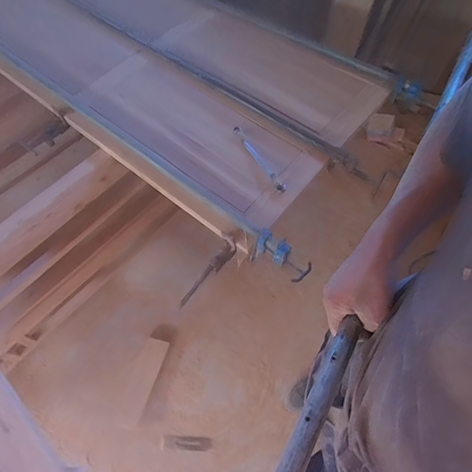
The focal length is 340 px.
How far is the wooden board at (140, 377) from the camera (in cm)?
132.6
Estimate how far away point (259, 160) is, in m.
0.958
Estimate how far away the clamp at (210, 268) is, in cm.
84.7
